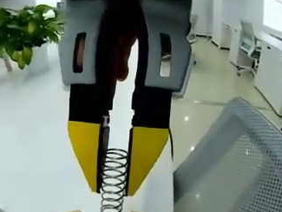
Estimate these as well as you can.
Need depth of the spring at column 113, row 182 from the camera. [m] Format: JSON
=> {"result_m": 0.11}
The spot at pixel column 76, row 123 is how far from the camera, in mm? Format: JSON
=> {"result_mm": 103}
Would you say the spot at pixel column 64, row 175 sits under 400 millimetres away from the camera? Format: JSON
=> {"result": true}
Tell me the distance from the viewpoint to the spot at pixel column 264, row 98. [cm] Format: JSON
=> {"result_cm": 221}
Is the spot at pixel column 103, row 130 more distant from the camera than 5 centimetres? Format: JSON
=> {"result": true}
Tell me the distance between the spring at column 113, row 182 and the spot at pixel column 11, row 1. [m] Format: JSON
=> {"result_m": 6.75}
